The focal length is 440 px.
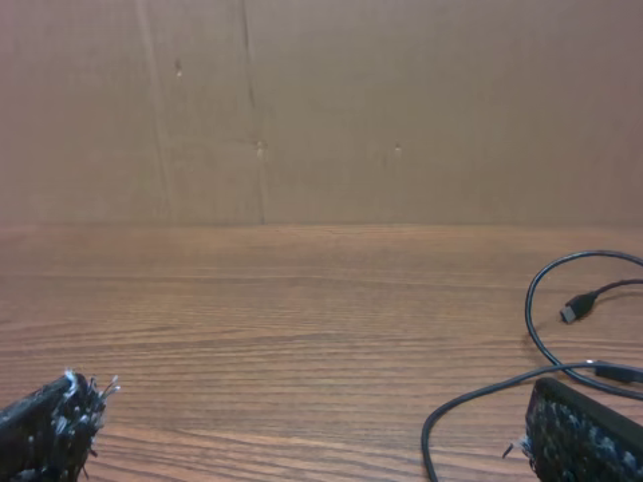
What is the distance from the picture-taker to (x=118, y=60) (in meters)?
0.59

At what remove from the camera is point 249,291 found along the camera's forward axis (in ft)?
1.60

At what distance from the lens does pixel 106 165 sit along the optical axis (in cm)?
65.3

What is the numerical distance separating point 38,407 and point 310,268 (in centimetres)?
45.6

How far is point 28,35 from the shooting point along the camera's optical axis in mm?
585

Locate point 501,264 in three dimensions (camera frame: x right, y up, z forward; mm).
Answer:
(213, -28, 514)

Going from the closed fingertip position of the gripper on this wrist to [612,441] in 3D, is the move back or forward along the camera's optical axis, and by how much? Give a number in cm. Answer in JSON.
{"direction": "back", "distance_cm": 2.5}

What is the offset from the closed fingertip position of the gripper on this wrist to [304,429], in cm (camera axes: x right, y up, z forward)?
(-1.1, -10.2, 21.9)

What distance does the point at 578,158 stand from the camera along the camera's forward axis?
0.57m

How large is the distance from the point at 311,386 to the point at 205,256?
279 mm

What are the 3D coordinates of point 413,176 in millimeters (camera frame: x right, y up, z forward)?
(127, 90, 604)

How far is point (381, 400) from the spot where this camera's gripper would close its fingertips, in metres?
0.26

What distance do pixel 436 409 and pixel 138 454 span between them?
0.708ft

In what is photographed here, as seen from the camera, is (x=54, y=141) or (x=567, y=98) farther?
(x=54, y=141)

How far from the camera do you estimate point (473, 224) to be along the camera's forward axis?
621 mm

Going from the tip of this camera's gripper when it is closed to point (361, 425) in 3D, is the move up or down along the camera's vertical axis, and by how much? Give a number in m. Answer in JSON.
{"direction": "down", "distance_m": 0.099}

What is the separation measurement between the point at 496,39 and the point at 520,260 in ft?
0.88

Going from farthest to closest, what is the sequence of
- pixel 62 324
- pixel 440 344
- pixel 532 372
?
1. pixel 62 324
2. pixel 440 344
3. pixel 532 372

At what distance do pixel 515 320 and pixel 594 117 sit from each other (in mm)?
308

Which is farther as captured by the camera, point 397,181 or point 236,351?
point 397,181

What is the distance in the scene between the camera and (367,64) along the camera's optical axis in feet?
1.81

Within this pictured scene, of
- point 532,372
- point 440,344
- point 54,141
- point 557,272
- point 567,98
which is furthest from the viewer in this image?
point 54,141

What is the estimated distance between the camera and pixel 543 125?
0.56m

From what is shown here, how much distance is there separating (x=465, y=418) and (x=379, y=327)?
0.12m

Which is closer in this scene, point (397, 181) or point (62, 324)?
point (62, 324)

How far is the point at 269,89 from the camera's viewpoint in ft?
1.90

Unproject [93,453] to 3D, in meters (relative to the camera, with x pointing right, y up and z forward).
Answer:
(-0.161, -0.149, 0.302)
